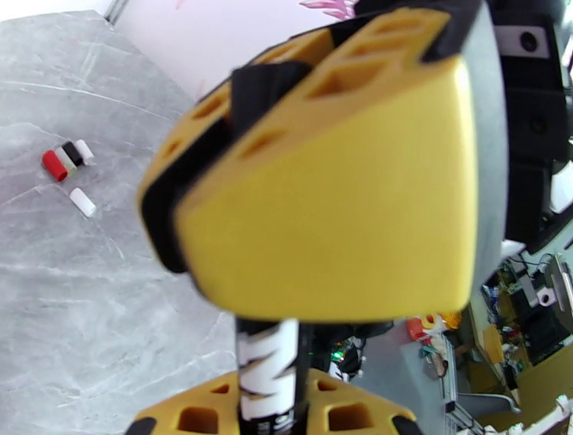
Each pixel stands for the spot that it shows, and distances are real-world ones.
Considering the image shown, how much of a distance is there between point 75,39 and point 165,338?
55.4 cm

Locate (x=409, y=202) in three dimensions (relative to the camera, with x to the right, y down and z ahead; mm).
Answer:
(13, -2, 31)

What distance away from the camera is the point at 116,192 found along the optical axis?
338 millimetres

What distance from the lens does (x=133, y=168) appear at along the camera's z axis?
14.85 inches

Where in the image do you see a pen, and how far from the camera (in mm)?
[265, 381], 58 mm

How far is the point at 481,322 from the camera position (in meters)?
1.54

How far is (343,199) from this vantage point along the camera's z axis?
0.103 feet

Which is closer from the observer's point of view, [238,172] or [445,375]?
[238,172]

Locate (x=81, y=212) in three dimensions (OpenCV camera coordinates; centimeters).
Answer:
(-21.7, -0.6, 28.8)

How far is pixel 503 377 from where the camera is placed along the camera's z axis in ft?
4.61

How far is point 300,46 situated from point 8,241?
0.993 ft

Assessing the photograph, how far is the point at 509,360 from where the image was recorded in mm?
1571

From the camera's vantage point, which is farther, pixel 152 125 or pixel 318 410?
pixel 152 125

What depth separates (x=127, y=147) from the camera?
0.39 meters

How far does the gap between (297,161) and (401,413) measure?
0.07 metres

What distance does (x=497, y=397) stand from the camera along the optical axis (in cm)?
121.7

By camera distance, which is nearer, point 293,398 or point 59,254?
point 293,398

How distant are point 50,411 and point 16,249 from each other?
149mm
